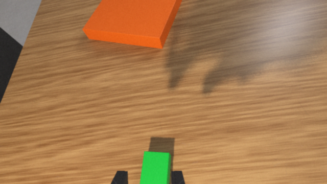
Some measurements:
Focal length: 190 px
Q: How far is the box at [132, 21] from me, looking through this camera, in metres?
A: approximately 0.314 metres
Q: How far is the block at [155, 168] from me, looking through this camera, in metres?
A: approximately 0.203 metres
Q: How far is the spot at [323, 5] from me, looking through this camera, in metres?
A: approximately 0.291 metres
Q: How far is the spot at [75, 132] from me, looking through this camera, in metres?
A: approximately 0.261 metres
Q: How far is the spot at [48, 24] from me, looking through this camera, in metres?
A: approximately 0.396 metres
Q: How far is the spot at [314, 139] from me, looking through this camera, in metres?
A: approximately 0.206 metres
